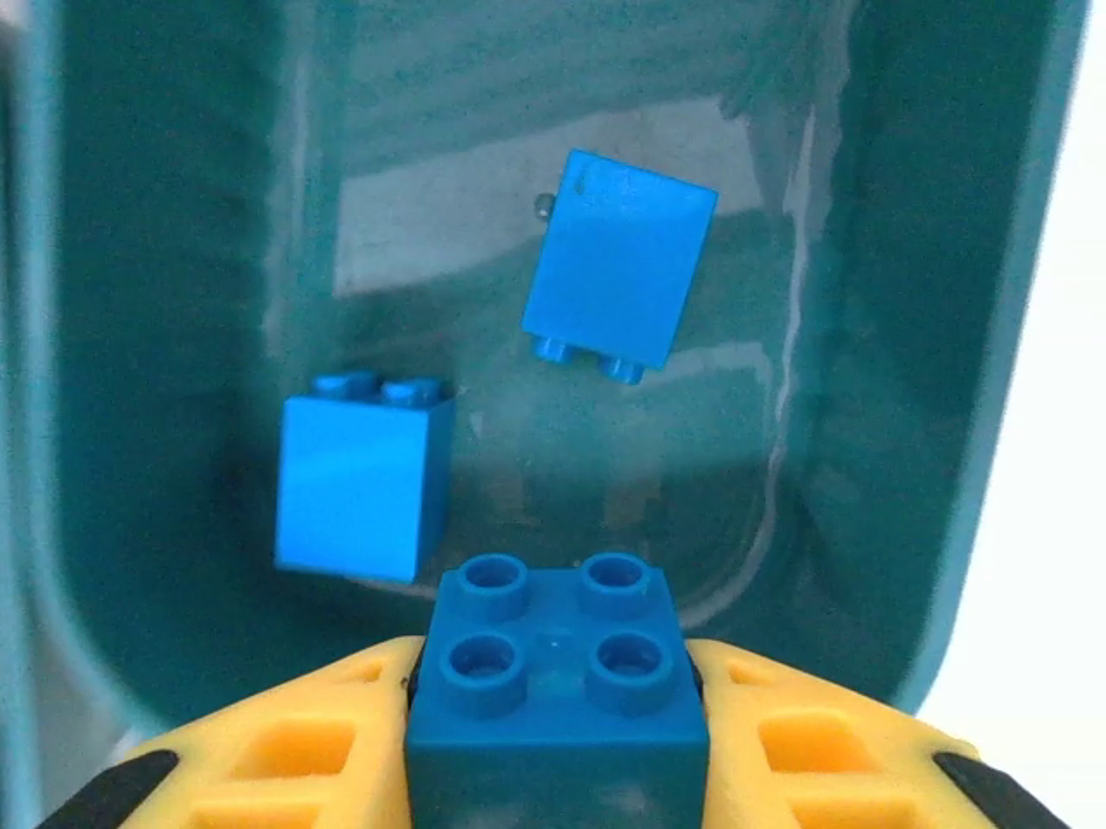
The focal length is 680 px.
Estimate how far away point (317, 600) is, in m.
0.17
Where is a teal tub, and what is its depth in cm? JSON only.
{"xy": [273, 194], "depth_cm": 16.8}
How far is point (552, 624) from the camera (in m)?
0.08
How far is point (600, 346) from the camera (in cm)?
14.4
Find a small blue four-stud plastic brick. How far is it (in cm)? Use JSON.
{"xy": [363, 441], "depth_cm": 14.7}
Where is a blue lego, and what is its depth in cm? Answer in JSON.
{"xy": [628, 225], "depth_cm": 14.0}
